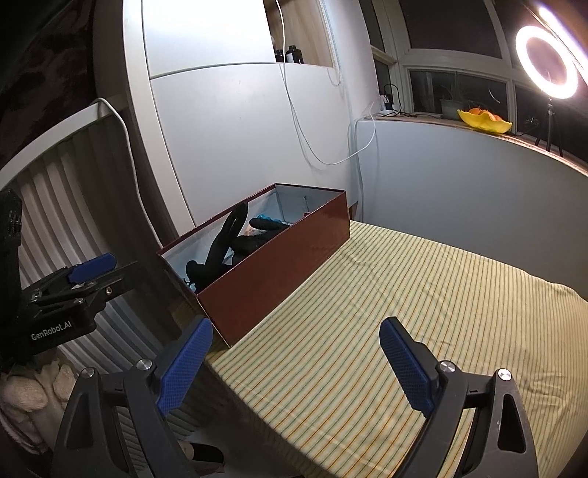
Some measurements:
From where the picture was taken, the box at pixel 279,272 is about 32 cm away.
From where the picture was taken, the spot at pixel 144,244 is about 42 cm away.
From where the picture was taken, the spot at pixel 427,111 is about 96 cm away.
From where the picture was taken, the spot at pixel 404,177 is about 66 cm away.
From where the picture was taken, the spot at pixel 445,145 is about 51 cm away.
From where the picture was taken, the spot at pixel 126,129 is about 25 cm away.
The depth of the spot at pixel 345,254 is 40 cm.
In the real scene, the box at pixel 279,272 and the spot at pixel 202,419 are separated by 80 cm, point to point.
